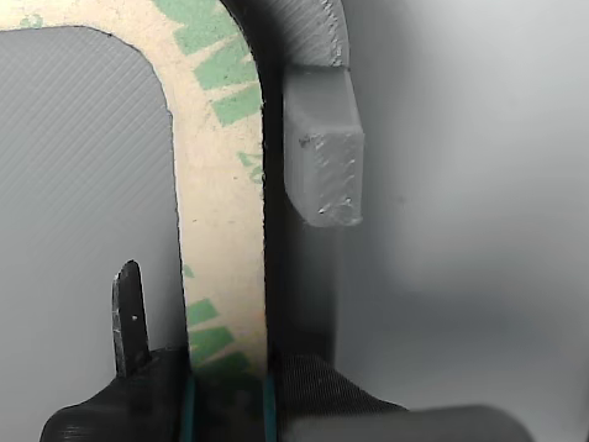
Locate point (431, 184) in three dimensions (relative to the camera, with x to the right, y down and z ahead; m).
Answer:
(0.029, -0.008, 0.178)

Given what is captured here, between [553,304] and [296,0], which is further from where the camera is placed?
[553,304]

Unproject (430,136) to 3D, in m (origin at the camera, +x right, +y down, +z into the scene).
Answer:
(0.028, -0.017, 0.172)

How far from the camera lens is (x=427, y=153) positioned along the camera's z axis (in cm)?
17.4

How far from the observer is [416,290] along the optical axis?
0.191 meters

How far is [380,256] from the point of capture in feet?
0.609

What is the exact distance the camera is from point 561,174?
6.97 inches

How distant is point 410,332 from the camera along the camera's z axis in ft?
0.645

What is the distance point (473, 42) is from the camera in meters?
0.162

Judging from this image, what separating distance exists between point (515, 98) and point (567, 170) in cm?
2.2

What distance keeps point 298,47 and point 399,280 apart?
86 mm

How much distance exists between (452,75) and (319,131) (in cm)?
7.6

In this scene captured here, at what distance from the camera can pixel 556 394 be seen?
0.685 feet

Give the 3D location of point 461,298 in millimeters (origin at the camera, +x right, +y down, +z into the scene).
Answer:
(38, 18, 192)

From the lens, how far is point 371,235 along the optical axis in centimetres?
18.3

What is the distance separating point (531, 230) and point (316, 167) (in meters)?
0.099

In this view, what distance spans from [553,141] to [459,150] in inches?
0.83

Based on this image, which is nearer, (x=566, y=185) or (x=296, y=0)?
(x=296, y=0)

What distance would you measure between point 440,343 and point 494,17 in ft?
0.261

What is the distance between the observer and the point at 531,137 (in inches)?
6.80

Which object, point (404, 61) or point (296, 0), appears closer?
point (296, 0)
